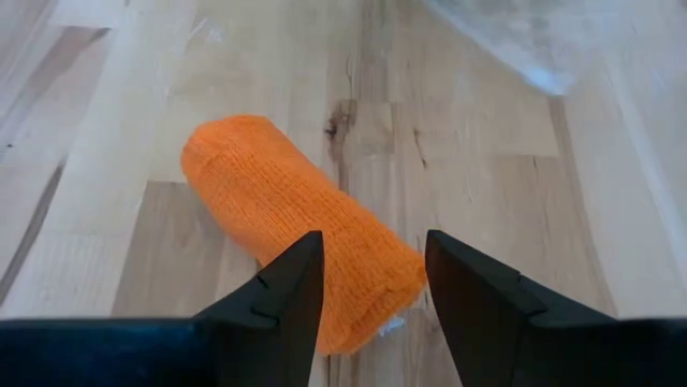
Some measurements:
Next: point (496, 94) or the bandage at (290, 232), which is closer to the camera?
bandage at (290, 232)
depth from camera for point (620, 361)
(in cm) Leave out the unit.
4.1
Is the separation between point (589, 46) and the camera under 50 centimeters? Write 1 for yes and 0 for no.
1
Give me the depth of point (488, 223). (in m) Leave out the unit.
0.176
